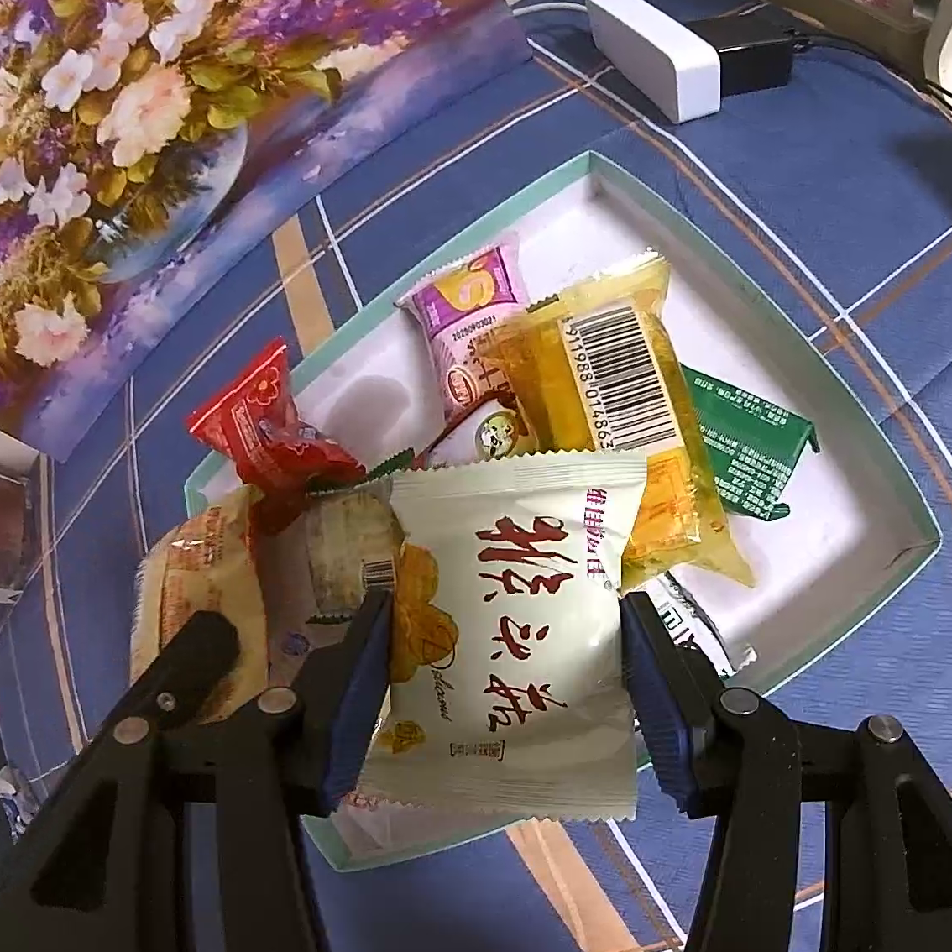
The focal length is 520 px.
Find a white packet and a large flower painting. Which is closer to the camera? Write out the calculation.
White packet: pixel (509, 702), depth ≈ 9.9 cm
Large flower painting: pixel (238, 84), depth ≈ 23.7 cm
Comparison: 9.9 < 23.7
Closer: white packet
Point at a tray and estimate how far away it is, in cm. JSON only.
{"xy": [863, 531], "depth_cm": 16.5}
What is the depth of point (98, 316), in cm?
31.9
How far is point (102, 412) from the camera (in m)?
0.389
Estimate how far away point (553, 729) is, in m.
0.098
